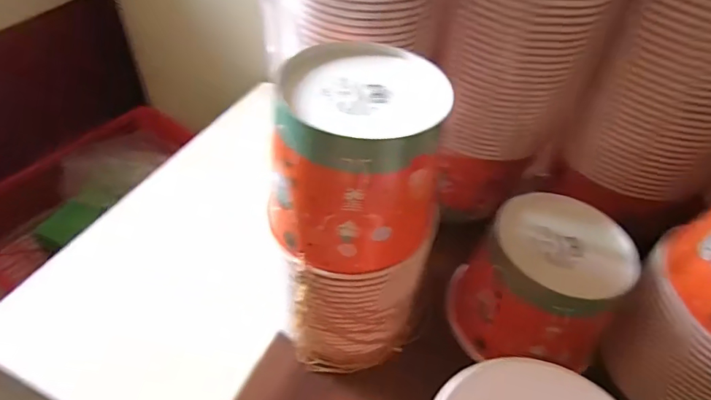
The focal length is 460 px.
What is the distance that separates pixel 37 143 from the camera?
3.157ft

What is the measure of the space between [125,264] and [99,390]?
6.79 inches

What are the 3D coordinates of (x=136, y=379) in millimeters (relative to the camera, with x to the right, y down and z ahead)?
(-319, 261, 676)

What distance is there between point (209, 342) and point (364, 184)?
0.56 metres

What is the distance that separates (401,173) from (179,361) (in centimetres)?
57.1

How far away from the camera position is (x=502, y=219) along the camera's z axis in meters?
0.47

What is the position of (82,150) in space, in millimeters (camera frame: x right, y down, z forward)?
(-623, -113, 1059)

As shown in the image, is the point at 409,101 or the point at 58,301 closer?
the point at 409,101

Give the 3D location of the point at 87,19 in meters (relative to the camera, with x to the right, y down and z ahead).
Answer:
(-0.562, -0.379, 0.972)

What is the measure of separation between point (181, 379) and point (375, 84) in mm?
595

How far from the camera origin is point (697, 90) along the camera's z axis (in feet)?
1.40

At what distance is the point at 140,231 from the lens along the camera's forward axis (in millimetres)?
649

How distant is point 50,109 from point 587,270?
40.76 inches

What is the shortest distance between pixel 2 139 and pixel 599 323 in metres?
1.04

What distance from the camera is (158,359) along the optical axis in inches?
27.70

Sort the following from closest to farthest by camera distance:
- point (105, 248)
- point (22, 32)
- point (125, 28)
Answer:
point (105, 248), point (22, 32), point (125, 28)

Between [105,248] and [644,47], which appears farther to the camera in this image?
[105,248]

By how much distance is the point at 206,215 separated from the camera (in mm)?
736

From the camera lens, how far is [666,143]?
467mm

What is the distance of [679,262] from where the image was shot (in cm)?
42.8

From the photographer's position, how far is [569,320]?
432 mm

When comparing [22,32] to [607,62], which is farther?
[22,32]

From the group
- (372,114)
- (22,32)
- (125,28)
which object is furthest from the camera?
(125,28)
